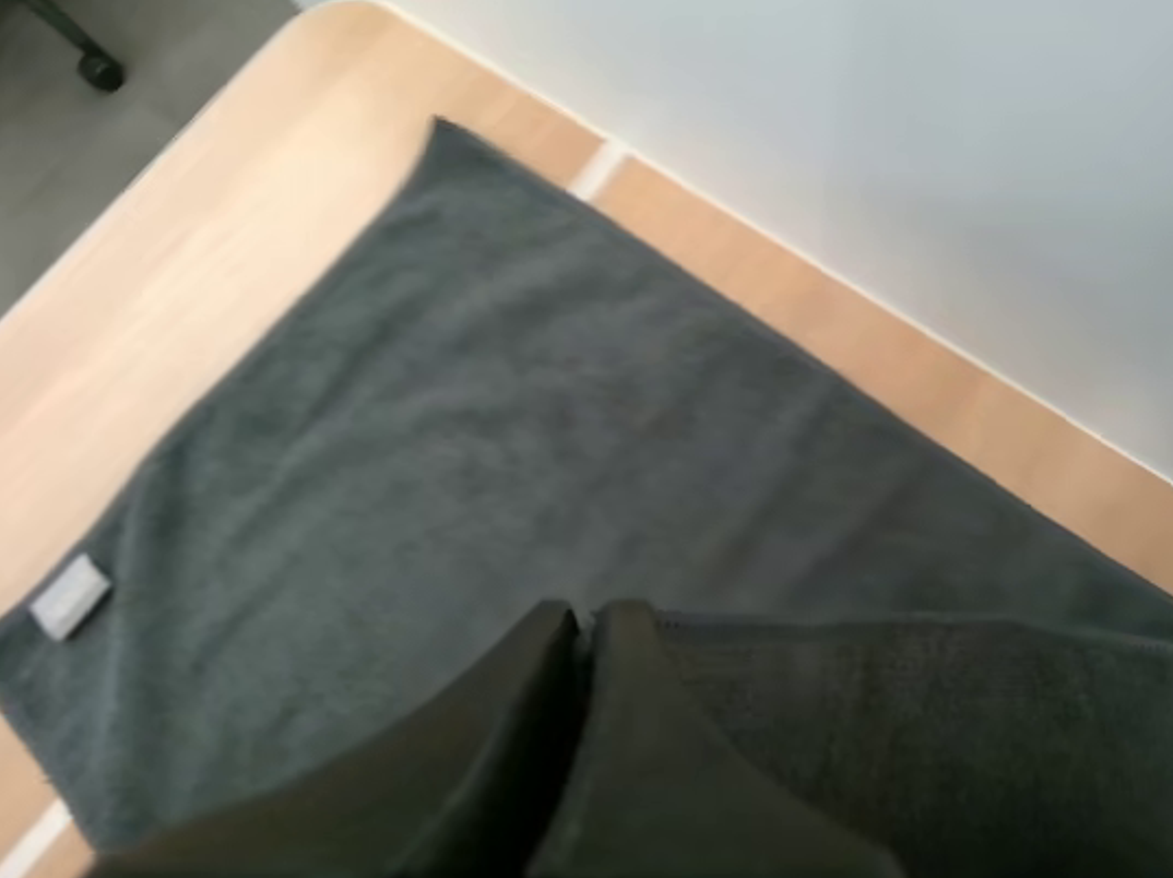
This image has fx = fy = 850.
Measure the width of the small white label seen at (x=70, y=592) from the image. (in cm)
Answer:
That'd be about 3.6 cm.
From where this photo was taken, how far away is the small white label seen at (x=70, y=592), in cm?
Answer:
37.9 cm.
